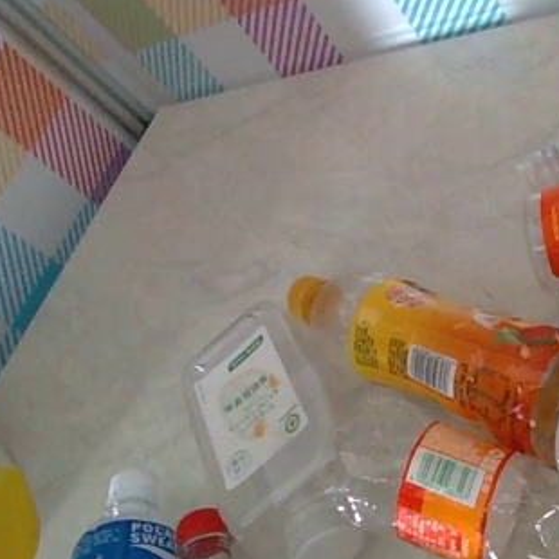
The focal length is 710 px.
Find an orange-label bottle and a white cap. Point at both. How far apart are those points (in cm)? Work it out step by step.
Orange-label bottle: pixel (480, 363), depth ~ 33.4 cm
White cap: pixel (132, 482), depth ~ 44.3 cm
Offset in the image plane ~ 22.3 cm
Depth offset = 44.3 - 33.4 = 10.9 cm
Straight-line distance = sqrt(offset in the image plane**2 + depth offset**2) = sqrt(22.3**2 + 10.9**2) = 24.8 cm
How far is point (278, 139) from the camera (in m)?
0.67
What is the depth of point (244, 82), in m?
0.78
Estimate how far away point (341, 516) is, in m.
0.35
